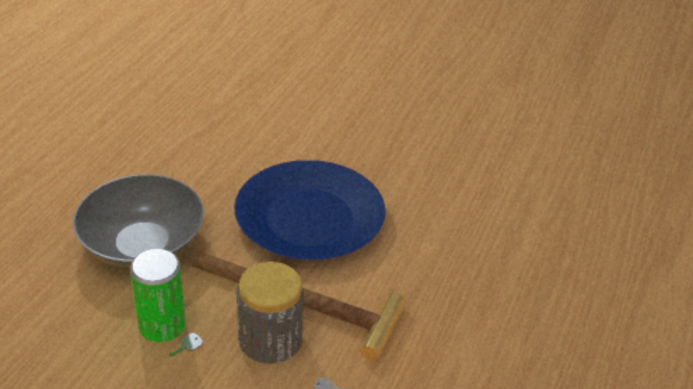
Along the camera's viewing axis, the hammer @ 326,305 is 1.26 m out.
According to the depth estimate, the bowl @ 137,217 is 1.40 m from the camera.
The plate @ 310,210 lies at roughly 1.44 m from the camera.
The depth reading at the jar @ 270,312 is 1.14 m.
